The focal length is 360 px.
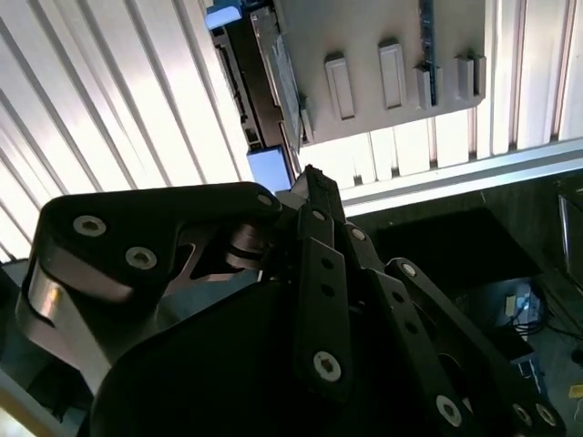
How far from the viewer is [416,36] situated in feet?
0.996

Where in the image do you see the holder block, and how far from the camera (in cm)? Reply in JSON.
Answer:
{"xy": [383, 45], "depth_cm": 30.6}

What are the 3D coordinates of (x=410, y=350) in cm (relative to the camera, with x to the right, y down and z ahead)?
(2.5, 2.8, 7.6)

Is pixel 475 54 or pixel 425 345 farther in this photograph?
pixel 475 54

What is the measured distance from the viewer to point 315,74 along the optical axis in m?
0.319

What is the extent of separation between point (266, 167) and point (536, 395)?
0.159 m

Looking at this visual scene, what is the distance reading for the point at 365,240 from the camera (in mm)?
124

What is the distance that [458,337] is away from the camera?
0.099 meters

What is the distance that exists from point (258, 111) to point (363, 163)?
20.3 cm

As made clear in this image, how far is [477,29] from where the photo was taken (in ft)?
0.983

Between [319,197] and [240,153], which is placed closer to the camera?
[319,197]

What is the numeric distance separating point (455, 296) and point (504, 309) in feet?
0.602

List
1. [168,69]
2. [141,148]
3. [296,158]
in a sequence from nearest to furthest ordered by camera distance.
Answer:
[296,158] < [168,69] < [141,148]

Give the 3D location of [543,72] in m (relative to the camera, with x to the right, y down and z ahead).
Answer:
(0.228, -0.130, 0.322)

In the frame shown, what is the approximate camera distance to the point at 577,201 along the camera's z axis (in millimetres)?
1049

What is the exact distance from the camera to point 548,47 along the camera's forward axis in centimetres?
31.1

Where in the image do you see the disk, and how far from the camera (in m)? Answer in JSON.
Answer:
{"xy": [257, 86], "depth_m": 0.188}

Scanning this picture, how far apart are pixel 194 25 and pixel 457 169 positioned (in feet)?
0.954

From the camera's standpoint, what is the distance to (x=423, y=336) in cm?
8.3
